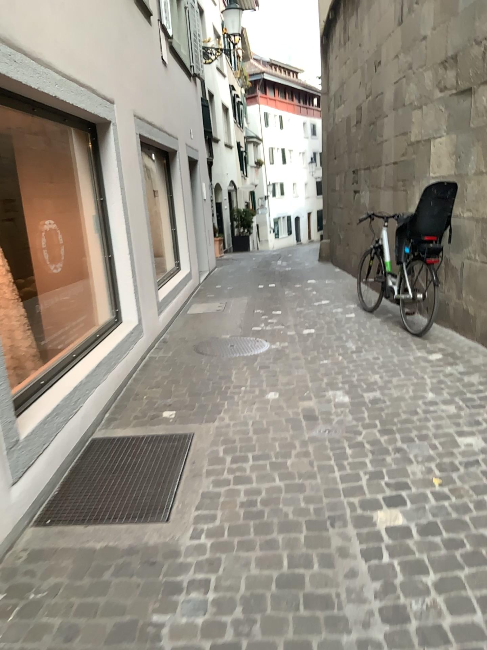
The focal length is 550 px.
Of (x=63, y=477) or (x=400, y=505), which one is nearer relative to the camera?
(x=400, y=505)

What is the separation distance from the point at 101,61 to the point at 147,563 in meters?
3.73

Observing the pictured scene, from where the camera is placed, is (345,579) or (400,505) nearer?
(345,579)

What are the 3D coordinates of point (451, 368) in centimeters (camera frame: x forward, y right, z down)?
(402, 153, 33)

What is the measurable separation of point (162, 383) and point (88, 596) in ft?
7.66

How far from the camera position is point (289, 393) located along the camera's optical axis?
12.9 ft

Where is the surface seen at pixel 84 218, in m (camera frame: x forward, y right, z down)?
(4.22, -1.24, -0.81)

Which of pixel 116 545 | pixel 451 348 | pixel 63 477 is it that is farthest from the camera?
pixel 451 348

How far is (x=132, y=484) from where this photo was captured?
9.29ft

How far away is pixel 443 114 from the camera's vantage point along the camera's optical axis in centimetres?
489

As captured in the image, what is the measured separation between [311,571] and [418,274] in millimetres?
3334

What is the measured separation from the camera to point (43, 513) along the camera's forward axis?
262cm

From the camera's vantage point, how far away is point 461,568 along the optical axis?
6.68 feet

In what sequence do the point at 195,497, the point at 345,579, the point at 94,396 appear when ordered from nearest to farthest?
the point at 345,579 → the point at 195,497 → the point at 94,396

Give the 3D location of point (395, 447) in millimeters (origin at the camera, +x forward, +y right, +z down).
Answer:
(2957, 819, 670)

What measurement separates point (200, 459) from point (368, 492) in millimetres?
958

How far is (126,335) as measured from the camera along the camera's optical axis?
461 centimetres

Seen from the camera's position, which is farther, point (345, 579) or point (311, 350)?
point (311, 350)

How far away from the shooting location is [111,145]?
452cm

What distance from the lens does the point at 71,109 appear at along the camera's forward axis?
3.62 meters

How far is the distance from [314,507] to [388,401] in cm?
130

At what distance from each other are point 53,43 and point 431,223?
3.13 meters

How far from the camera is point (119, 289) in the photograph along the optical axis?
484cm
